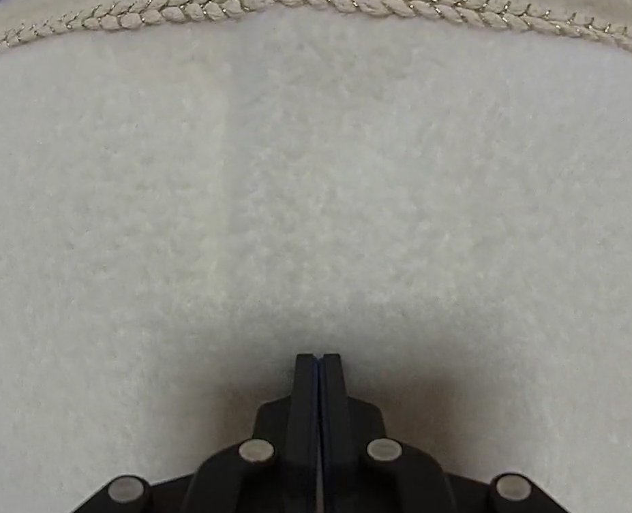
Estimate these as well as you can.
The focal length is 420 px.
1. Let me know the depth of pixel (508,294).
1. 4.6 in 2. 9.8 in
1
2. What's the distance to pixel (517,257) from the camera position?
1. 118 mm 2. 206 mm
1
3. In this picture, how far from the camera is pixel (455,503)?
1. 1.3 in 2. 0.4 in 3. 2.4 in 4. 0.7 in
3
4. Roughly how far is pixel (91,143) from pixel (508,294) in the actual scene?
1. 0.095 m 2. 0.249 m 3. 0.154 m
3
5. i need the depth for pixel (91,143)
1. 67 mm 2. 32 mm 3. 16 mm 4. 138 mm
4
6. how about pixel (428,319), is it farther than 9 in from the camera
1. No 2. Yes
1
